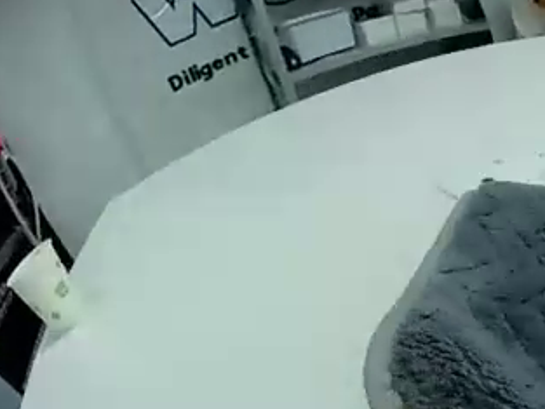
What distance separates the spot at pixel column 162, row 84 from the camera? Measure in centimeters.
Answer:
The spot at pixel column 162, row 84 lies at roughly 225.5 centimeters from the camera.
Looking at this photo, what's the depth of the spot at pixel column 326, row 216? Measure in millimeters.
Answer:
The distance between the lens and the spot at pixel column 326, row 216 is 306 millimeters.
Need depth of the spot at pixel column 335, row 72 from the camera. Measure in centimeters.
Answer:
The depth of the spot at pixel column 335, row 72 is 232.1 centimeters.
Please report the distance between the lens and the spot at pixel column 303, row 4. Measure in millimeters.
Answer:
In camera coordinates, the spot at pixel column 303, row 4 has a depth of 2247 millimeters.
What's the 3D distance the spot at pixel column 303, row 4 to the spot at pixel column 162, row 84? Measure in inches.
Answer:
The distance of the spot at pixel column 303, row 4 from the spot at pixel column 162, row 84 is about 40.8 inches.
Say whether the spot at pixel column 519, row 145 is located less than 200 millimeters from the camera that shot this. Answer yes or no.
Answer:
no
